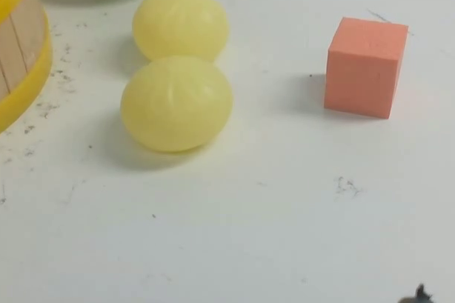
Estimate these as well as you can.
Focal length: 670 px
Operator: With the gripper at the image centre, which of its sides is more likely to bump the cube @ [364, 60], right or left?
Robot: right
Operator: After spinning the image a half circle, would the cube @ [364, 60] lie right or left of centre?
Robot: left
